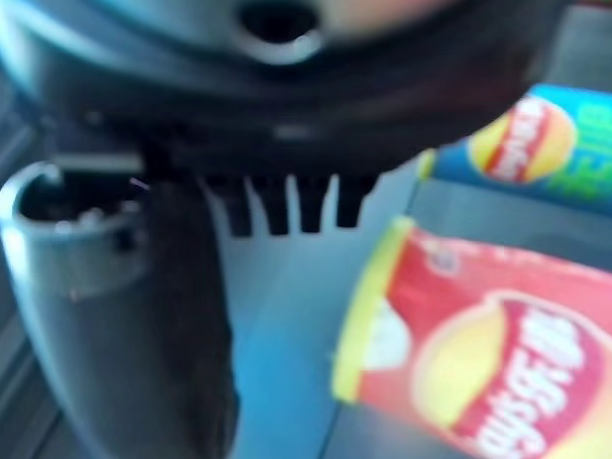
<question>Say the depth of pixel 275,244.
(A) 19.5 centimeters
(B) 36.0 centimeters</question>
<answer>B</answer>
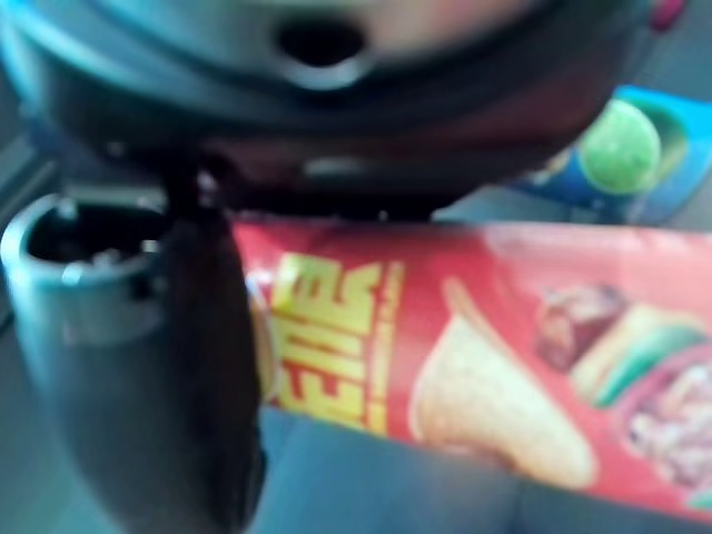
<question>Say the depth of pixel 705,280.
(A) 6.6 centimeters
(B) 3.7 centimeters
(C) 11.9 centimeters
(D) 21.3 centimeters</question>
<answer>A</answer>
